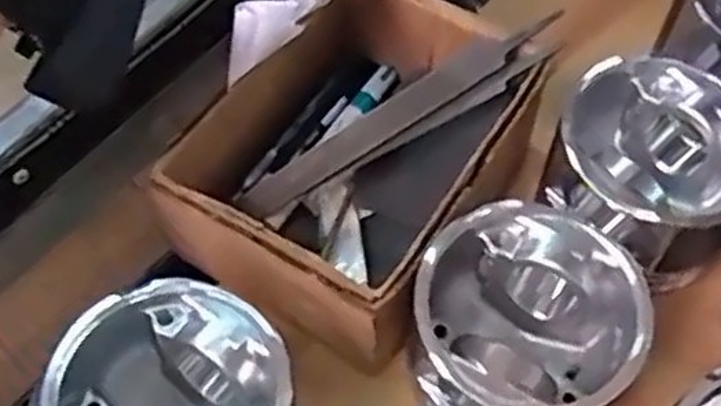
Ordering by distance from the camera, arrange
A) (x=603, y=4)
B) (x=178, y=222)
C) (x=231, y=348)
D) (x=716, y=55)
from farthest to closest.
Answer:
(x=603, y=4)
(x=716, y=55)
(x=178, y=222)
(x=231, y=348)

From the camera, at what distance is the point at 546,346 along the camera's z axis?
1.572ft

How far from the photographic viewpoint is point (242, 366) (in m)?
0.43

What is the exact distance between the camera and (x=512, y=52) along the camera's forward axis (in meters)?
0.51

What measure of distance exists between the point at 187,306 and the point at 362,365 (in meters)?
0.12

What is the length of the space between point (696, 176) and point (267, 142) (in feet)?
0.86

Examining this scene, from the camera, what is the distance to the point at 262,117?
55.1 centimetres

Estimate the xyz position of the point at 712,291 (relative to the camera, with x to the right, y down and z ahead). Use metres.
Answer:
(0.210, 0.053, 0.529)

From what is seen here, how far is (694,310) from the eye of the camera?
52.8cm

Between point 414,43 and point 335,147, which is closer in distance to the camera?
point 335,147

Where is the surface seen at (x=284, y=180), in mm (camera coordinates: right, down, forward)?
(-45, -13, 521)

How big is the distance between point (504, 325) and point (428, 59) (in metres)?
0.18

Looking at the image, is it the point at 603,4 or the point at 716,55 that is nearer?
the point at 716,55

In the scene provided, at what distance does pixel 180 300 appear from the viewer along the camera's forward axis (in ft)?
1.43

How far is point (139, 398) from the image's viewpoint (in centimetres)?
45.1

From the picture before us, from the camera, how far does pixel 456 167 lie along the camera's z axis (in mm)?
540

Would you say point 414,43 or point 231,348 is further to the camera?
point 414,43

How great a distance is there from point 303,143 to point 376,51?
8.6cm

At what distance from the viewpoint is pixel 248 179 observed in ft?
1.83

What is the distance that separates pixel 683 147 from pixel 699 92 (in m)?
0.04

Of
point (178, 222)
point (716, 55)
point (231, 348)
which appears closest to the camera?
point (231, 348)

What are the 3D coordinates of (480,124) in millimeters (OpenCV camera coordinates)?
(74, -48, 542)

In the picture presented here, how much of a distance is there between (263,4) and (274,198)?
115mm
